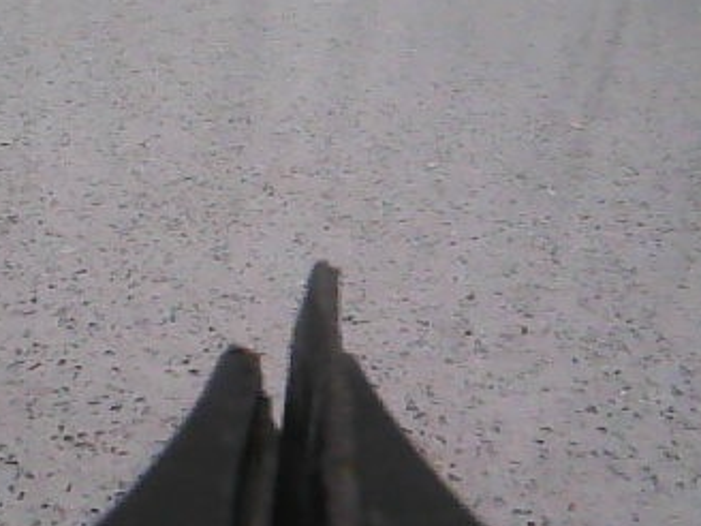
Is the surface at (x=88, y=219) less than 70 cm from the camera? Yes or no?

yes

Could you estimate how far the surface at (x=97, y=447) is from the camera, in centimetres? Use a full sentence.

The distance from the camera to the surface at (x=97, y=447) is 23.1 cm.

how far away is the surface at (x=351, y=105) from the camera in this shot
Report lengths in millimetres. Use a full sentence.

Along the camera's viewing axis, the surface at (x=351, y=105) is 438 mm out.

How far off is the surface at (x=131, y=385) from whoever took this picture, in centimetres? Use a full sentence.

Relative to the camera, the surface at (x=131, y=385) sits at a depth of 25.2 cm.

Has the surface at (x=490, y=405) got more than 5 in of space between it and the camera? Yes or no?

yes

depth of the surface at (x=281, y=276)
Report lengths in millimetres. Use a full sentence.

Measured from the camera, the surface at (x=281, y=276) is 307 mm away.

